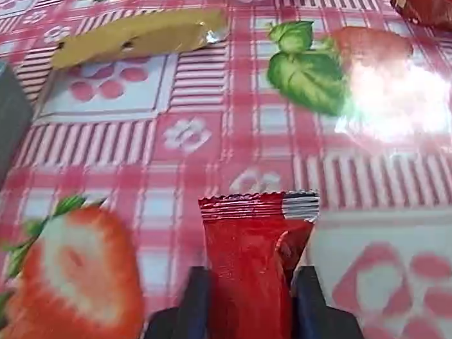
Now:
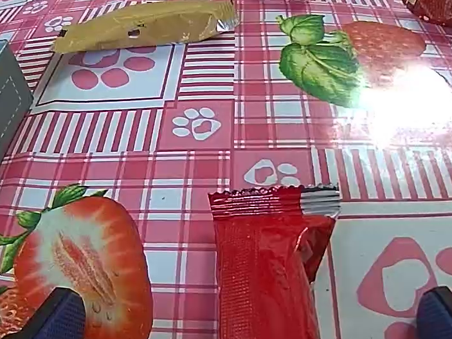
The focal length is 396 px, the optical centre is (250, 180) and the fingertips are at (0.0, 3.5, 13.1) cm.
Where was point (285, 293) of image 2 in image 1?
[266, 292]
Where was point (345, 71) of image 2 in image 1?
[331, 79]
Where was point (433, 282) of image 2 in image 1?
[406, 285]
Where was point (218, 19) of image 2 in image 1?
[209, 30]
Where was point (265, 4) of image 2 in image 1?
[256, 10]
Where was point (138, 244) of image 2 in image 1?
[132, 250]
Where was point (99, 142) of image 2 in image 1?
[96, 153]
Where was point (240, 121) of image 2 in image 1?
[228, 131]
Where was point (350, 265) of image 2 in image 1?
[328, 267]
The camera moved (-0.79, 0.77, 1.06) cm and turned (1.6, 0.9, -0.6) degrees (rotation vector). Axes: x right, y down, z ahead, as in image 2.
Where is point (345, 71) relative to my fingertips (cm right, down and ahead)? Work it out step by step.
In image 1: (331, 79)
Lens distortion: too large to triangulate
Depth by eye ≈ 18.0 cm
Right of the camera ≈ 4.5 cm
Down from the camera ≈ -5.2 cm
From the fingertips = (right, down, depth) − fingertips = (4.5, -5.2, 18.0) − (0.0, 3.5, 13.1) = (4.5, -8.7, 4.9) cm
If I closed now, would that point be between the fingertips? no
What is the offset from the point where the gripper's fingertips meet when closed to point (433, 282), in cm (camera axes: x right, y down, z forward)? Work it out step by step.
In image 1: (406, 285)
Lens distortion: too large to triangulate
Depth by eye ≈ 11.7 cm
Right of the camera ≈ 6.0 cm
Down from the camera ≈ 3.3 cm
From the fingertips = (right, down, depth) − fingertips = (6.0, 3.3, 11.7) − (0.0, 3.5, 13.1) = (6.0, -0.2, -1.4) cm
If I closed now, would that point be between the fingertips? no
